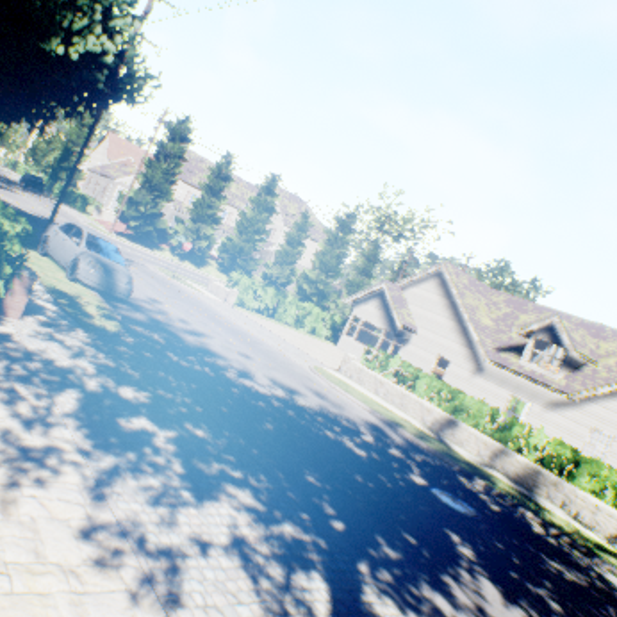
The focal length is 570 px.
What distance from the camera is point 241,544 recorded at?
6.58 metres

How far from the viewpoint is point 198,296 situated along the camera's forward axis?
99.3 feet

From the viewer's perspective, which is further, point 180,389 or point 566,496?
point 566,496

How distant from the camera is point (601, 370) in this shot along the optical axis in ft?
99.6

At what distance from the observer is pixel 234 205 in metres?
73.2

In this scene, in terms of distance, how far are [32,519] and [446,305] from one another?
3199 cm

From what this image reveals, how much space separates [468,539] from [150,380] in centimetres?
656

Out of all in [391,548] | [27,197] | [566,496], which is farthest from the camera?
[27,197]

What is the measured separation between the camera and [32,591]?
438 centimetres

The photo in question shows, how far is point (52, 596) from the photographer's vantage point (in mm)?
4436

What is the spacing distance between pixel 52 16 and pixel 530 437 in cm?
1976

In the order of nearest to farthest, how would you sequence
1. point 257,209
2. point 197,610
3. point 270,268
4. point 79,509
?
point 197,610 → point 79,509 → point 257,209 → point 270,268

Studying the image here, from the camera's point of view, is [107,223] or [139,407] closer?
[139,407]

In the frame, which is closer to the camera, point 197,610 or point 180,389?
point 197,610

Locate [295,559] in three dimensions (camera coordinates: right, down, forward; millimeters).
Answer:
(-201, 2861, 6874)

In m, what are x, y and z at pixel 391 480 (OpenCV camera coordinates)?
(1.65, 3.55, 12.55)

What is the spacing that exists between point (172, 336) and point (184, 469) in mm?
9235

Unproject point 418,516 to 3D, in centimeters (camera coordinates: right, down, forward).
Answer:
(192, 373, 1101)

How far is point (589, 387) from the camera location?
28.2 meters

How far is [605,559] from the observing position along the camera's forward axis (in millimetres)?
14492

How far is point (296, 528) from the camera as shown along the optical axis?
7747 mm

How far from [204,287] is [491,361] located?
57.4 ft

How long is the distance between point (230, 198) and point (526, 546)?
215 feet
